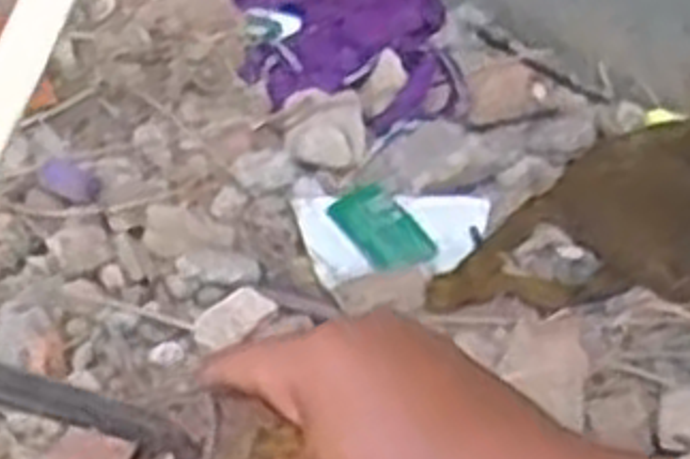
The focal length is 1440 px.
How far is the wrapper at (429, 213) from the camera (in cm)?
120.3
